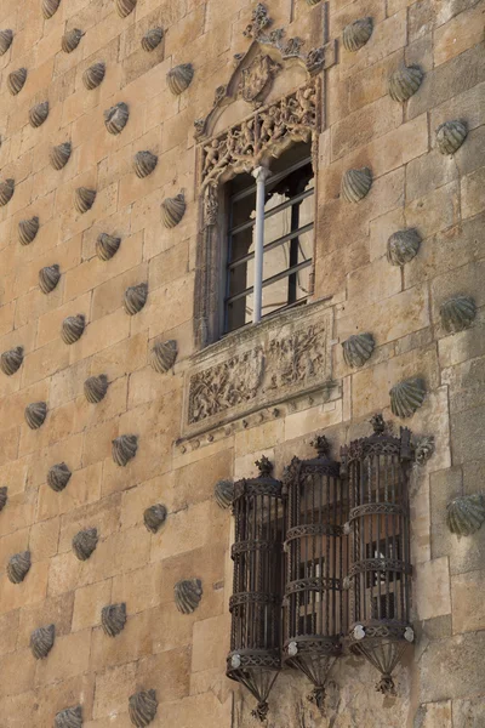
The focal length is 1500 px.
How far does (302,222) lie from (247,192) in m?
0.88

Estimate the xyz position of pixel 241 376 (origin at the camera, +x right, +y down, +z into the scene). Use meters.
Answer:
(-0.01, 0.11, 12.79)

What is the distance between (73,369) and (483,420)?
5257 millimetres

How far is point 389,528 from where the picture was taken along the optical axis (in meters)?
10.8

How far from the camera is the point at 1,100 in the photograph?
17703 millimetres

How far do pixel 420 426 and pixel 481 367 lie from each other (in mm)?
657

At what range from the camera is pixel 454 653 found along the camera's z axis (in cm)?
1024

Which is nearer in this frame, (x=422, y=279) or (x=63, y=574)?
(x=422, y=279)

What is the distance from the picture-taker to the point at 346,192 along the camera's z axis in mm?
12594

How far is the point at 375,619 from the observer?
10.5 m

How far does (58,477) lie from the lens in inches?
560

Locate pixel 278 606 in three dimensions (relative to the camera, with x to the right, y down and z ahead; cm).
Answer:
(27, 184, 1145)

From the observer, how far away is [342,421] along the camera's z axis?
1177 centimetres

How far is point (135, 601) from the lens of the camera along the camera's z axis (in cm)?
1291

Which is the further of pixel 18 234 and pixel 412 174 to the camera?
pixel 18 234

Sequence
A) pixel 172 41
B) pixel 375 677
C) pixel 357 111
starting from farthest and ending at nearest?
1. pixel 172 41
2. pixel 357 111
3. pixel 375 677

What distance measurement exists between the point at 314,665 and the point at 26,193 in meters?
7.57

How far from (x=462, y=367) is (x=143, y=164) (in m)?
4.98

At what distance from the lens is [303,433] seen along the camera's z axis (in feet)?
39.4

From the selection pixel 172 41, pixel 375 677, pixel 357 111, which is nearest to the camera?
pixel 375 677

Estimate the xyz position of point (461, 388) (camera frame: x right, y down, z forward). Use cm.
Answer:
(160, 18, 1102)

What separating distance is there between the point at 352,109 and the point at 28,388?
456cm

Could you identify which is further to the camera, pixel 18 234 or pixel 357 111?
pixel 18 234
